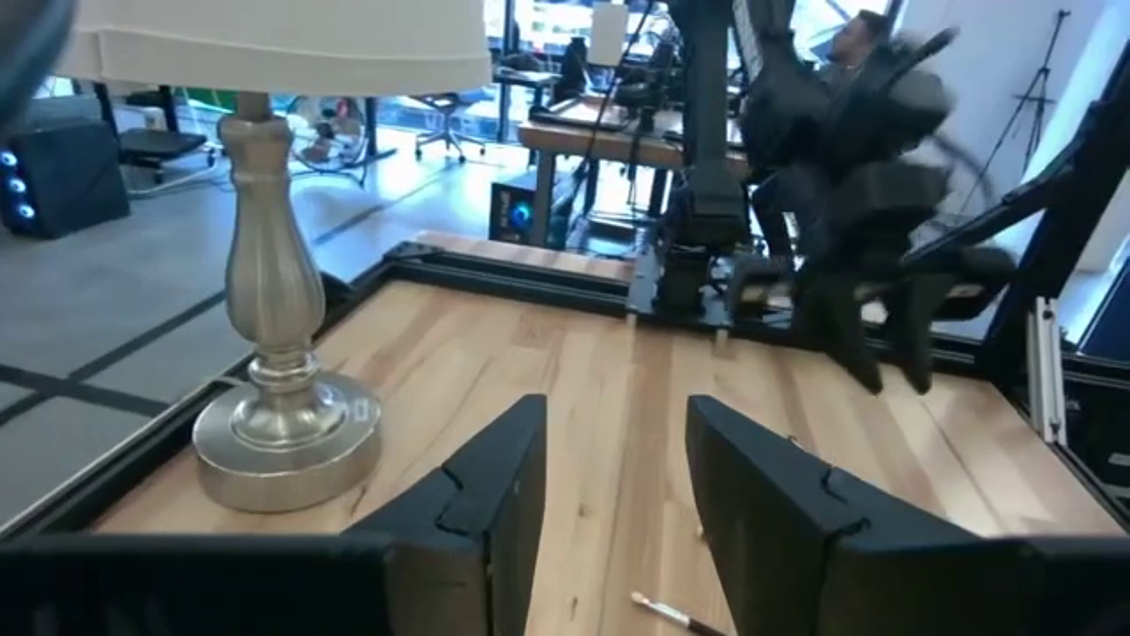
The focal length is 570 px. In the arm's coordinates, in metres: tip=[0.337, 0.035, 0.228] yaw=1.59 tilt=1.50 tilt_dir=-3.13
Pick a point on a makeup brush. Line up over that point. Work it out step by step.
Makeup brush: pixel (664, 610)
Going straight down, the gripper lands: below the image
Gap right in the image ~ 0.061 m
Gap up in the image ~ 0.153 m
Image right, in the arm's axes = (cos(yaw), sin(yaw)) = (cos(1.59), sin(1.59)) = (-0.019, 1.000)
Image up, in the arm's axes = (-sin(yaw), cos(yaw)) = (-1.000, -0.019)
Move = gap right * image right + gap up * image up = 0.061 * (-0.019, 1.000) + 0.153 * (-1.000, -0.019) = (-0.154, 0.058) m
Goal = tip + move = (0.337, 0.035) + (-0.154, 0.058) = (0.183, 0.093) m
Length of the move = sqrt((-0.154)**2 + 0.058**2) = 0.165 m
Lined up to begin with (within 0.02 m)? 0.165 >= 0.02, so no
